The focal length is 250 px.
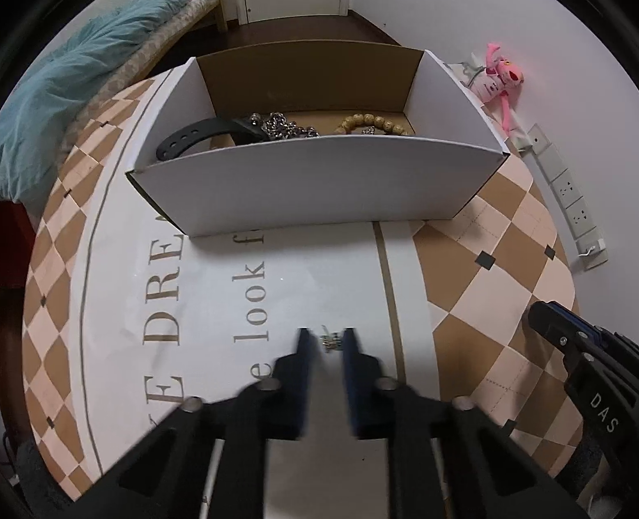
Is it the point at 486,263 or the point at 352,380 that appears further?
the point at 486,263

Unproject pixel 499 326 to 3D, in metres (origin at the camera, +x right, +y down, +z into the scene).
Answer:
(0.119, 0.043, 0.131)

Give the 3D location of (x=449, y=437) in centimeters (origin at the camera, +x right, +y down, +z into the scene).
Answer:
(4.0, 5.5, 5.6)

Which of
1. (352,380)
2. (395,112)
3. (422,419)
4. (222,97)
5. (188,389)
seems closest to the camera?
(422,419)

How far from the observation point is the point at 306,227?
0.15m

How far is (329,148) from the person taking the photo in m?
0.09

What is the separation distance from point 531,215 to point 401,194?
5.86 inches

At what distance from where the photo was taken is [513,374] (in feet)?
0.39

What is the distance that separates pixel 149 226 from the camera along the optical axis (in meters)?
0.15

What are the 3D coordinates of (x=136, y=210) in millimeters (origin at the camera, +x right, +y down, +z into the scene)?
(-144, -40, 158)

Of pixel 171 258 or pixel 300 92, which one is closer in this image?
pixel 171 258

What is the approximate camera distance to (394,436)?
5.4 centimetres

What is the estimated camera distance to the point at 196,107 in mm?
140

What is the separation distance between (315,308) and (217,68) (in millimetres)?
188

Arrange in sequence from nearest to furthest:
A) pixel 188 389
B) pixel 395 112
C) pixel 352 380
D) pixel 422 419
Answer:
pixel 422 419 < pixel 352 380 < pixel 188 389 < pixel 395 112

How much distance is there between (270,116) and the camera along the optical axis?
0.18 meters

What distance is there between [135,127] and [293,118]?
18.9 centimetres

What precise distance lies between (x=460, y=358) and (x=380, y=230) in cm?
9.4

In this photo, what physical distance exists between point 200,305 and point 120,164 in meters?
0.18

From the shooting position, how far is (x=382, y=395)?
0.07m

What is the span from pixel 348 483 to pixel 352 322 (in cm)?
9.7

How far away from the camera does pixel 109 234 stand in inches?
5.92

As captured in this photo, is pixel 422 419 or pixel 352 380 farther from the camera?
pixel 352 380
